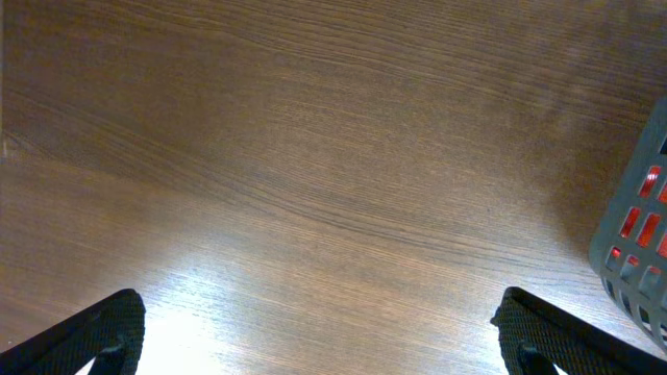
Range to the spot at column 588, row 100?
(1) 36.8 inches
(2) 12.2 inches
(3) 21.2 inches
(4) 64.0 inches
(2) 12.2 inches
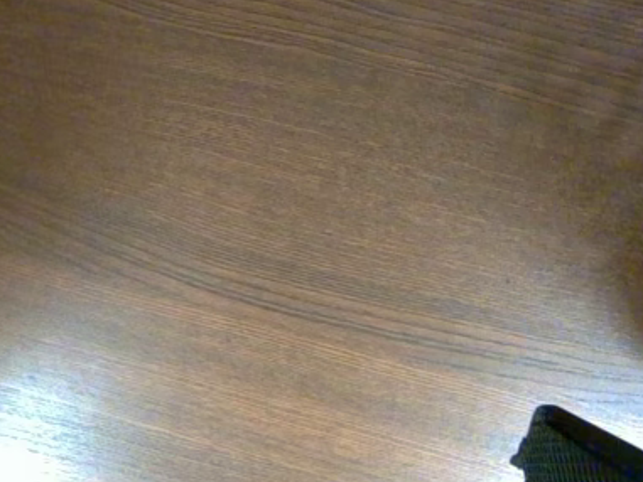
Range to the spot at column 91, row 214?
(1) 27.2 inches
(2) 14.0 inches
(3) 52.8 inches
(2) 14.0 inches
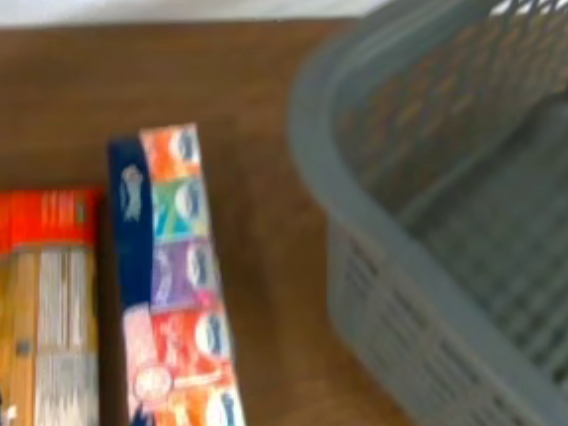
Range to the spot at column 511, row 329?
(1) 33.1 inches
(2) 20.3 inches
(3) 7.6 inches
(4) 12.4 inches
(2) 20.3 inches
